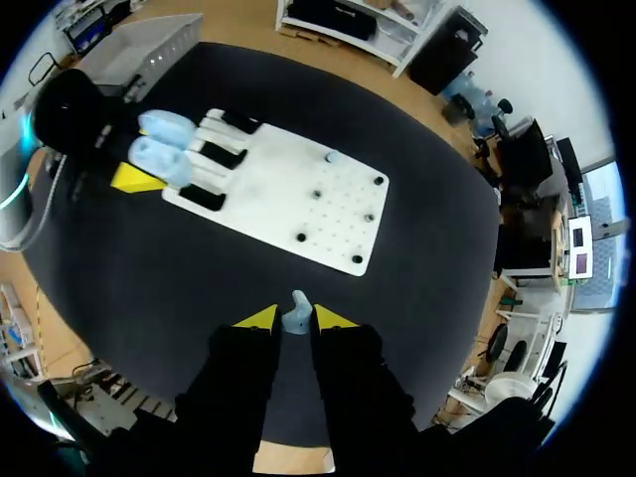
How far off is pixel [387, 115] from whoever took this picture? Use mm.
327 millimetres
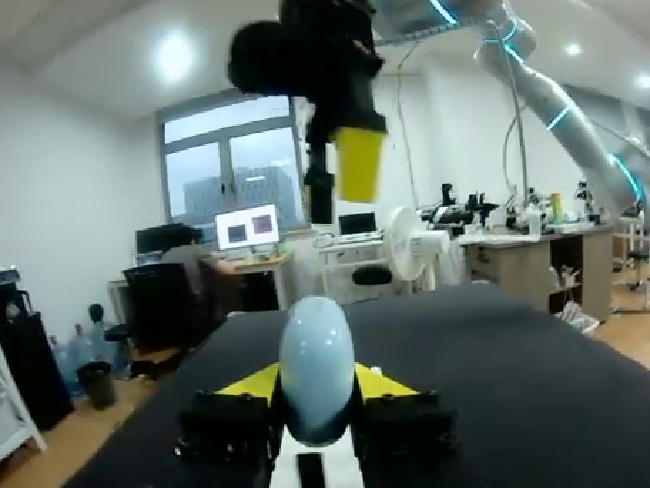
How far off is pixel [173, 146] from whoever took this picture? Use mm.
3015 millimetres
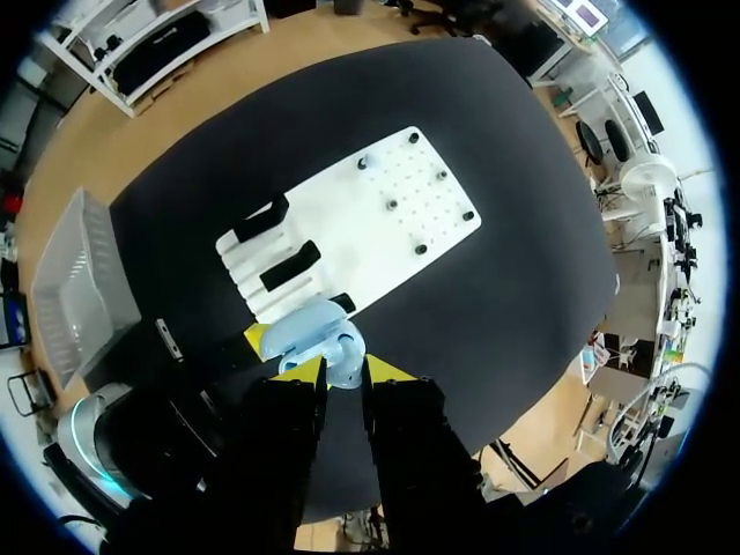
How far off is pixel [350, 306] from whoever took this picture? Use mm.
231 millimetres
